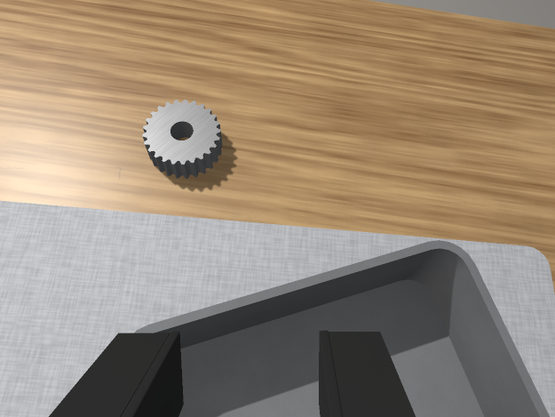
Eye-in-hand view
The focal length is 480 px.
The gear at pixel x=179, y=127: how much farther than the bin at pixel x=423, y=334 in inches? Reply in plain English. 1.6 inches farther.
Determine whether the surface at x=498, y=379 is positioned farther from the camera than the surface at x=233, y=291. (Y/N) N
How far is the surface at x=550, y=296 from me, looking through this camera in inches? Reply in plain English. Roughly 11.2 inches.
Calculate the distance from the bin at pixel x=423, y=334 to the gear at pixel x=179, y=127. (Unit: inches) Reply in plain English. Close to 7.7 inches.
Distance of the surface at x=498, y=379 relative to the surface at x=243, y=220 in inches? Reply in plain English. Straight line: 6.5 inches.
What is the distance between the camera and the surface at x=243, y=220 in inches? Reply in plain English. Its depth is about 11.8 inches.
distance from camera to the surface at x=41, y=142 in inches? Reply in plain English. Depth: 12.4 inches.
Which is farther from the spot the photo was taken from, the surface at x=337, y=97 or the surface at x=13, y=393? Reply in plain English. It's the surface at x=337, y=97.
